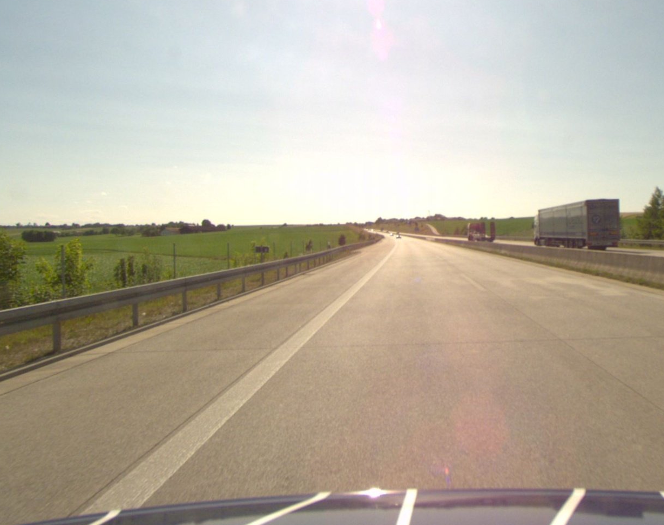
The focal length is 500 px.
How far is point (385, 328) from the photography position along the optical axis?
29.5 ft

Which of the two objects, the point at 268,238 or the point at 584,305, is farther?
the point at 268,238

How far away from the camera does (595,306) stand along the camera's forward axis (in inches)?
395

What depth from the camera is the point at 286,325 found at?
9.88m

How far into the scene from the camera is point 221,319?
36.2 feet

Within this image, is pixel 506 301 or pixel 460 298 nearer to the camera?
pixel 506 301

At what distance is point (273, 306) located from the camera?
12791mm

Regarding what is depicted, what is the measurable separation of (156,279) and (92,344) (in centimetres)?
1633

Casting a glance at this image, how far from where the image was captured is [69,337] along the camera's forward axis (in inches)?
386

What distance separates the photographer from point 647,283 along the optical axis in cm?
1246

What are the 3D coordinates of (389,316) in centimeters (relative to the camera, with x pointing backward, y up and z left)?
(-1037, -112, -128)

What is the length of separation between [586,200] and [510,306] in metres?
29.3

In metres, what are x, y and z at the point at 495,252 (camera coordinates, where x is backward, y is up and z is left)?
(-35.98, 0.75, -12.56)

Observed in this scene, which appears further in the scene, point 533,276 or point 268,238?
point 268,238

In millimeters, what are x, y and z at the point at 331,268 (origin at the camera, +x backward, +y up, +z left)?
(-26987, -304, -215)

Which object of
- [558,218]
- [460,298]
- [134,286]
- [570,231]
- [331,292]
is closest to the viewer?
[460,298]

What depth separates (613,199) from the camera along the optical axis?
32.6 m

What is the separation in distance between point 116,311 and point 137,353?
49.2 inches

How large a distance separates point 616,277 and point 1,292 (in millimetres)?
17961

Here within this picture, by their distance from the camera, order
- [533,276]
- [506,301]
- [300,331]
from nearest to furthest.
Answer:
[300,331] → [506,301] → [533,276]

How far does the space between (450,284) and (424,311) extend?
218 inches

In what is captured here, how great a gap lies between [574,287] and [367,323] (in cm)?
752

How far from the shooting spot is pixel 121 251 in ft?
71.6
